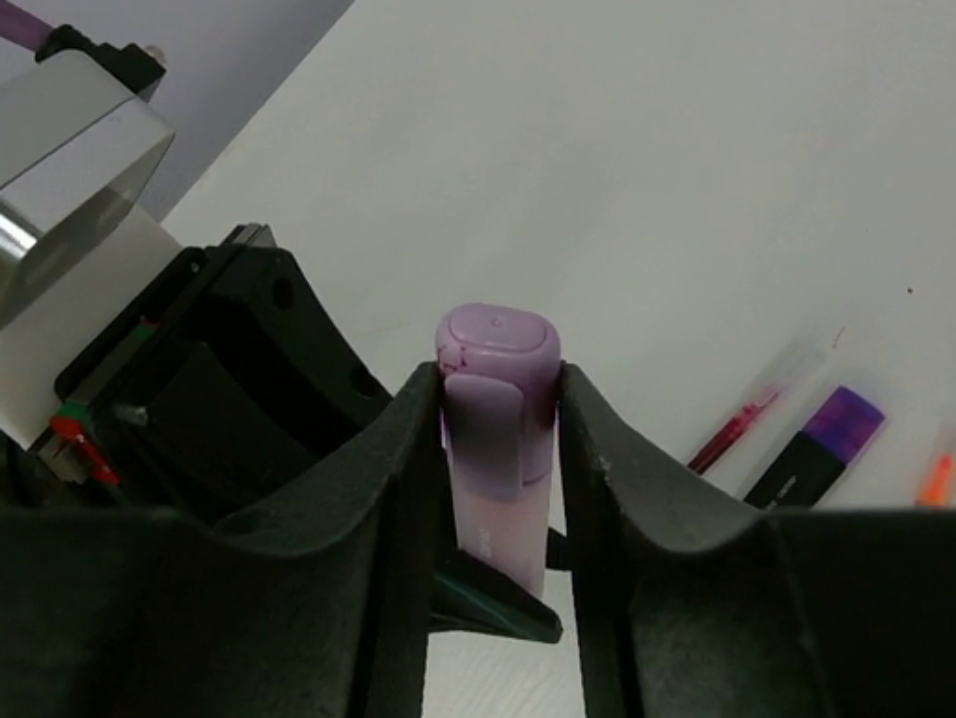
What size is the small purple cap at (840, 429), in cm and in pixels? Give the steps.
True size ≈ 3.1 cm
Edge pixels: (826, 448), (863, 399)
Apparent size = √((863 − 826)² + (448 − 399)²) = 61 px
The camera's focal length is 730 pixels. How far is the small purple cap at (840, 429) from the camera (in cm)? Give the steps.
Depth = focal length × true size / apparent size = 730 × 3.1 / 61 = 37.1 cm
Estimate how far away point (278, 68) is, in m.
0.721
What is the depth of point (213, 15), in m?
0.650
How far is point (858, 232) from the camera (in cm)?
41.1
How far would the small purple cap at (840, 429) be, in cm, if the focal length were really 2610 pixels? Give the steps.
Depth = focal length × true size / apparent size = 2610 × 3.1 / 61 = 132.6 cm
